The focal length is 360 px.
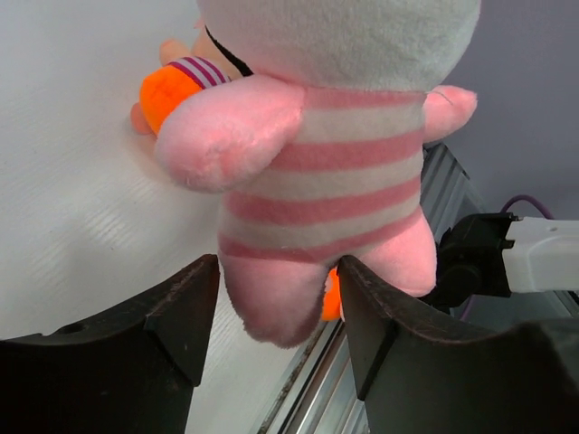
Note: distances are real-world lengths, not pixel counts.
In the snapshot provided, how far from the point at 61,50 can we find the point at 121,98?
60 millimetres

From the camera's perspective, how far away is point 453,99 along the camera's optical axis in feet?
0.48

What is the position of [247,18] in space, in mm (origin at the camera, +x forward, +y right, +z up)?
(91, -12, 53)

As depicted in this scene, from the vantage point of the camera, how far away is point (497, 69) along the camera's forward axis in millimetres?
520

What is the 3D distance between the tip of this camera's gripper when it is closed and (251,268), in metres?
0.02

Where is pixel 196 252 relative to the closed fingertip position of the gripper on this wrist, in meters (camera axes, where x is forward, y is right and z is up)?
(0.175, -0.082, -0.012)

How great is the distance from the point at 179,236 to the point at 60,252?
93 mm

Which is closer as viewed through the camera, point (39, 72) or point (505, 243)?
point (39, 72)

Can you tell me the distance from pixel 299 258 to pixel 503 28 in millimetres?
540

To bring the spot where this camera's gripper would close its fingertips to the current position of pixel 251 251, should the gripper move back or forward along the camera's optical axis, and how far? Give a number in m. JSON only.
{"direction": "back", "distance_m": 0.024}

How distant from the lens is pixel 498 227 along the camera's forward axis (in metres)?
0.35

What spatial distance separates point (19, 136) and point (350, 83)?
0.29 metres

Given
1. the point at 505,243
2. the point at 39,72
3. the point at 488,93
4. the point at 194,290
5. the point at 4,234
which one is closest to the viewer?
the point at 194,290

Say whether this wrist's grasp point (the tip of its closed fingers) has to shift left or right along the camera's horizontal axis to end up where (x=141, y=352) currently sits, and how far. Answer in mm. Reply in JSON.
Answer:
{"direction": "left", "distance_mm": 24}

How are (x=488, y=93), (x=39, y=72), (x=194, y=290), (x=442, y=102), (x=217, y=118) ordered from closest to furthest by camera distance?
(x=217, y=118), (x=194, y=290), (x=442, y=102), (x=39, y=72), (x=488, y=93)

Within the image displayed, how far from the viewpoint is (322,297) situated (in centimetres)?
14.0

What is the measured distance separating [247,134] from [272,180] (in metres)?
0.03

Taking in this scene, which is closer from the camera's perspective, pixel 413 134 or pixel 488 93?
pixel 413 134

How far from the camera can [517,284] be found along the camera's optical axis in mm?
329

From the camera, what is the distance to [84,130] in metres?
0.30

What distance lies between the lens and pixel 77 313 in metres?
0.26

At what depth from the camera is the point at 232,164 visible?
3.41 inches

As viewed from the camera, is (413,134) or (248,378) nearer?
(413,134)

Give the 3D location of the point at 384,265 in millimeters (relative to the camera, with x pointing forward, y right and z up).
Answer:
(146, 38, -18)

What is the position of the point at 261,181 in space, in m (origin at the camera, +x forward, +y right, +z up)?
(0.111, -0.009, 0.013)

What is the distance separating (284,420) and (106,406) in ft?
1.00

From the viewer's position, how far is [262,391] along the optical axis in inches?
12.67
